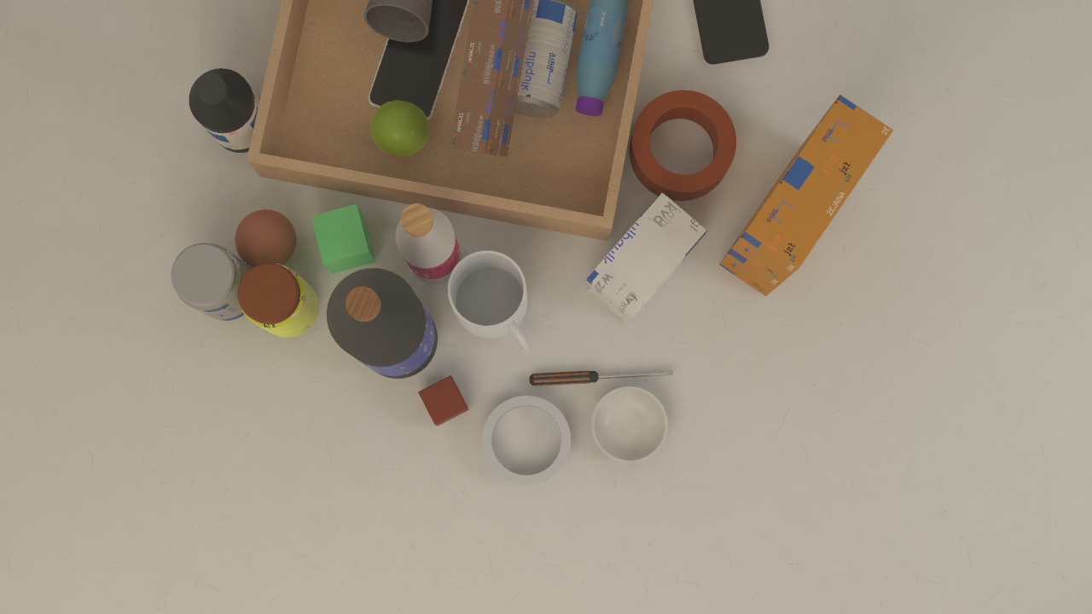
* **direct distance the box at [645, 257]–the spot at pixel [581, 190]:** 13 centimeters
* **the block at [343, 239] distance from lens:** 150 centimeters
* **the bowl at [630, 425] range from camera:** 154 centimeters
